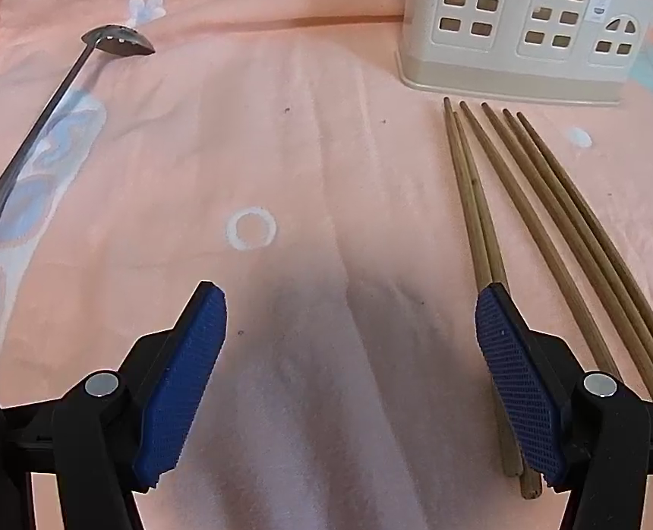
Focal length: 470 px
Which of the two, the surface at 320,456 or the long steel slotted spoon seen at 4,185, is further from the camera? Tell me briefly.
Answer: The farther one is the long steel slotted spoon seen at 4,185.
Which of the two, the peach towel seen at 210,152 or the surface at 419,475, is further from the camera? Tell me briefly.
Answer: The farther one is the peach towel seen at 210,152.
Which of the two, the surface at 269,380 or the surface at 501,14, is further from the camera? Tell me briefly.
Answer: The farther one is the surface at 501,14.
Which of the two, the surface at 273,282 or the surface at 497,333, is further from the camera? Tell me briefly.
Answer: The farther one is the surface at 273,282.
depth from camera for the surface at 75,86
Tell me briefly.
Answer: Depth: 28.5 centimetres.
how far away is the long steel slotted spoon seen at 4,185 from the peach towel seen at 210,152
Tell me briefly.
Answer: 13.2 centimetres
